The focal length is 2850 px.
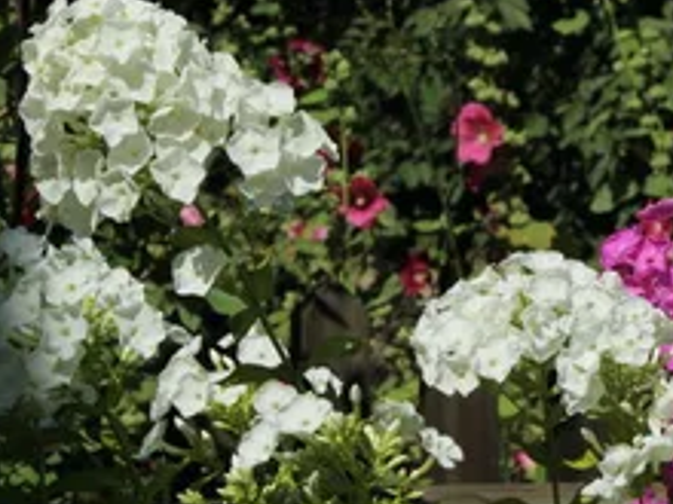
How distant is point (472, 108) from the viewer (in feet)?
16.3

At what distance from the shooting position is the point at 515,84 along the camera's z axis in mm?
5371

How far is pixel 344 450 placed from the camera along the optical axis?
2.34 meters

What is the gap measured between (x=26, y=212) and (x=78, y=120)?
3.74 feet

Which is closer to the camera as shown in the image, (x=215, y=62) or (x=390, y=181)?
(x=215, y=62)

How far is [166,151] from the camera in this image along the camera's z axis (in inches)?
93.3

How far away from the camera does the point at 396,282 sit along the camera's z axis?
4717mm

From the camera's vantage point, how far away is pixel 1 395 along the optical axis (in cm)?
219

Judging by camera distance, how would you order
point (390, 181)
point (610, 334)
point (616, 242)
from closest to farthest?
point (610, 334) → point (616, 242) → point (390, 181)

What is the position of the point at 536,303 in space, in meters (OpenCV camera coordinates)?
(0.16, 0.04, 2.32)

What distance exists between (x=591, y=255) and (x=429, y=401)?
1387 millimetres

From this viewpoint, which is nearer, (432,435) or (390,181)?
(432,435)

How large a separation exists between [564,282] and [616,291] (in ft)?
0.17

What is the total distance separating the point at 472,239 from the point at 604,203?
1.13 ft

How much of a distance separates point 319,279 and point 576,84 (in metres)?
0.87

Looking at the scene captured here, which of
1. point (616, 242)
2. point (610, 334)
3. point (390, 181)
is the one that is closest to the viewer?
point (610, 334)

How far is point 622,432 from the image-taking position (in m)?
2.40

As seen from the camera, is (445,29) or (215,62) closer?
(215,62)

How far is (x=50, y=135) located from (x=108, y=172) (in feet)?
0.19

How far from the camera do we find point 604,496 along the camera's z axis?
2.40m

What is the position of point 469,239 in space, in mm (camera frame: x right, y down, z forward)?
(241, -22, 5167)

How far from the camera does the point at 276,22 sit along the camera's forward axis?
17.7 feet

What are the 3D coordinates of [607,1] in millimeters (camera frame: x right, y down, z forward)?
(489, -454, 5143)
